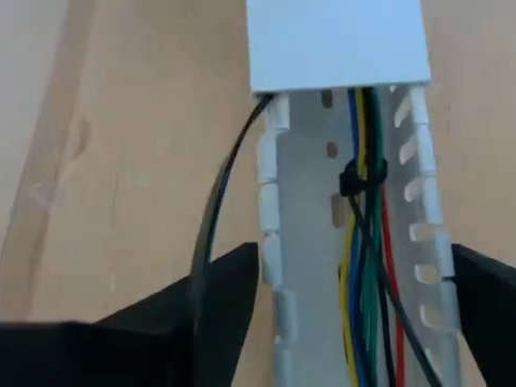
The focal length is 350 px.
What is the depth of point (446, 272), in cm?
9.4
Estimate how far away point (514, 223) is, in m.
0.157
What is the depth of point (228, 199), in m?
0.152
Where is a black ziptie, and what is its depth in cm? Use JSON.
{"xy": [359, 183], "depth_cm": 12.1}
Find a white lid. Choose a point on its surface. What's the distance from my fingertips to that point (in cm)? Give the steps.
Where the fingertips would meet: at (340, 257), depth ≈ 11.0 cm
White lid: at (337, 43), depth ≈ 9.8 cm
Forward = object depth - fingertip depth = 9.8 - 11.0 = -1.2 cm
Right of the fingertips ≈ -0.2 cm
Down from the fingertips ≈ -6.2 cm
Total distance = sqrt(forward^2 + right^2 + down^2) = sqrt((-1.2)^2 + (-0.2)^2 + (-6.2)^2) = 6.3 cm
